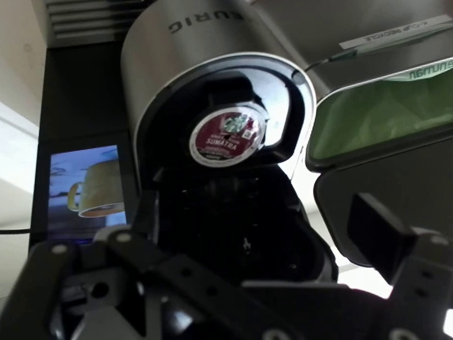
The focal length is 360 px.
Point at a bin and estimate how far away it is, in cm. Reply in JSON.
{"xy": [397, 53], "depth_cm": 34.7}
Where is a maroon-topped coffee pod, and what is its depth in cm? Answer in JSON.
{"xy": [230, 135], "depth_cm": 22.6}
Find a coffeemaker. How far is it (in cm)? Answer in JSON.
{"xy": [188, 38], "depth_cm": 20.3}
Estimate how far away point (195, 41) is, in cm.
20.1
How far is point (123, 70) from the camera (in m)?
0.260
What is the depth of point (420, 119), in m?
0.419
